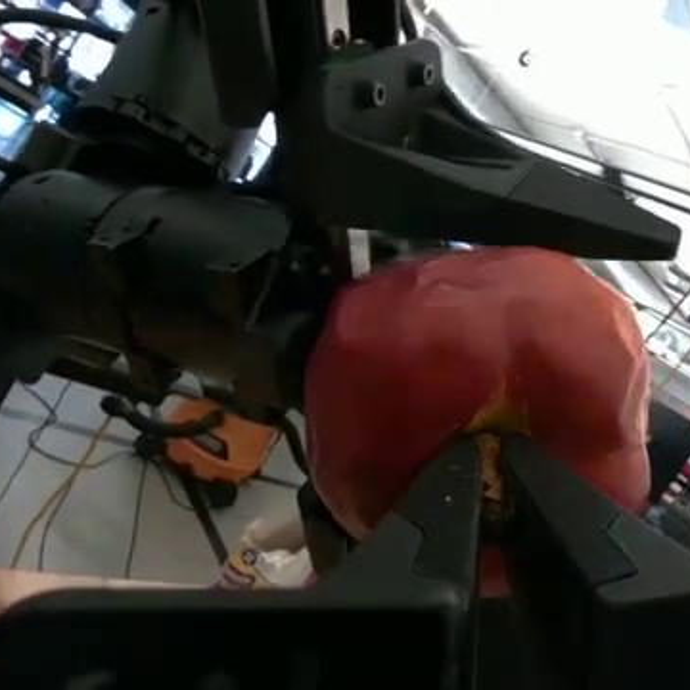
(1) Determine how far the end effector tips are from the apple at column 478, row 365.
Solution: 1.6 cm
